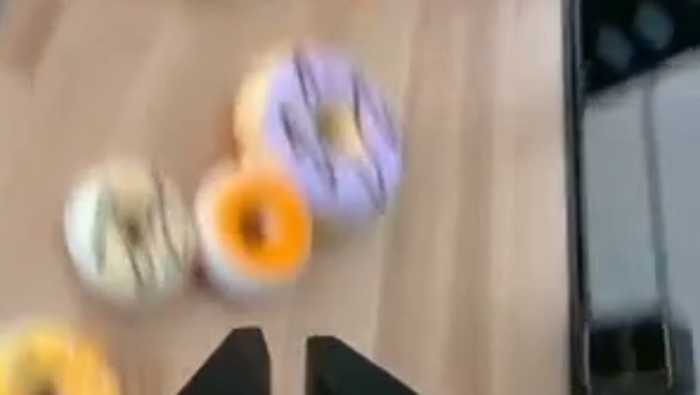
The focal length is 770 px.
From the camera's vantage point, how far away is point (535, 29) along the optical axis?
54.2cm

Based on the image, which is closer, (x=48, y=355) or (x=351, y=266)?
(x=48, y=355)

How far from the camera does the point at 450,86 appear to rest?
1.456 feet

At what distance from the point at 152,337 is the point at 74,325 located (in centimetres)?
2.9

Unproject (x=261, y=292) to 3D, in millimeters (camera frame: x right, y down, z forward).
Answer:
(-33, 35, 280)

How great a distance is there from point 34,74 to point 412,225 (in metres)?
0.190

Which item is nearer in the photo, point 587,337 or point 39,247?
point 39,247

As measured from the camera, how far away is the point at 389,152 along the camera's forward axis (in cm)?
33.5

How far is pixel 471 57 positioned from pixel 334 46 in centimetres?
11.7

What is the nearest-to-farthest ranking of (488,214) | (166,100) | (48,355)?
1. (48,355)
2. (166,100)
3. (488,214)

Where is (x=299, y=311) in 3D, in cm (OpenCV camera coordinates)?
(-2.1, 4.5, 30.3)

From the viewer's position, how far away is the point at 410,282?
14.04 inches

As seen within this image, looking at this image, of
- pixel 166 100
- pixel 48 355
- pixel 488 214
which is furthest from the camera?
pixel 488 214

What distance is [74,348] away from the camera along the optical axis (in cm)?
22.0

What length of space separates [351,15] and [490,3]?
0.466 ft

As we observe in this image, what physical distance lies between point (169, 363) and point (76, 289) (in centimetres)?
4.1

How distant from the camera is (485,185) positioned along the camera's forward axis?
43.1cm

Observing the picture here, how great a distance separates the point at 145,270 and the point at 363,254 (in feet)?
0.388

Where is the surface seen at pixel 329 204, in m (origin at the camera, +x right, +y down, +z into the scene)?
(-0.009, 0.003, 0.306)

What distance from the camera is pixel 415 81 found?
42.1 centimetres

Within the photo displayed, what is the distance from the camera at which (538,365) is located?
0.401 metres

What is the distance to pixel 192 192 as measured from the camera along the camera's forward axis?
11.32 inches

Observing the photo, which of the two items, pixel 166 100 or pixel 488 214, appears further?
pixel 488 214
